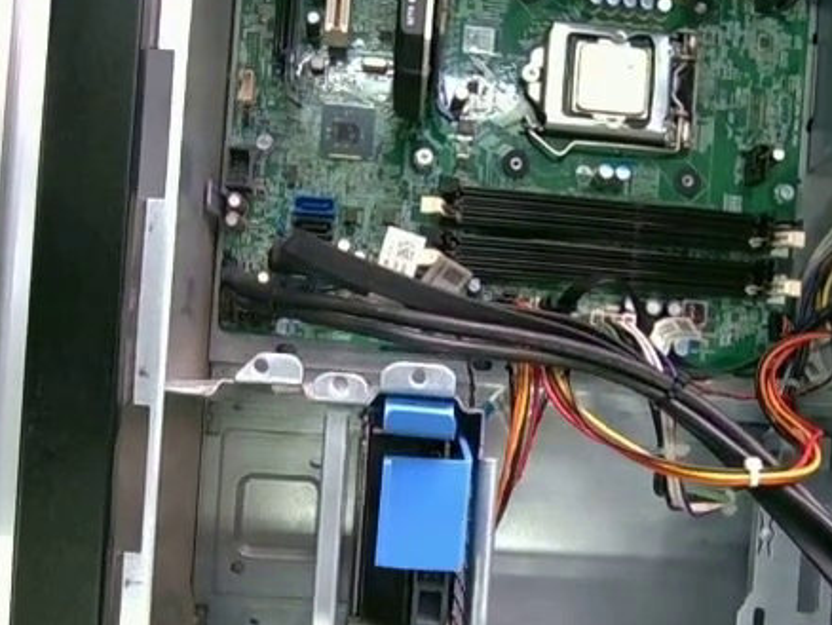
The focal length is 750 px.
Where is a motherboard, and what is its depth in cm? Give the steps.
Position in the image: (551, 107)
Edge pixels: (230, 109), (800, 150)
Span in the image = √((800 − 230)² + (150 − 109)²) = 571 px
Physical span ≈ 24.6 cm
Depth = focal length × physical span ÷ span in the image = 750 × 24.6 ÷ 571 = 32.3 cm
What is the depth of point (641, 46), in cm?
31.7
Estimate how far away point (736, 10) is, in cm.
32.4
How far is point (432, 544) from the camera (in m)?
0.175
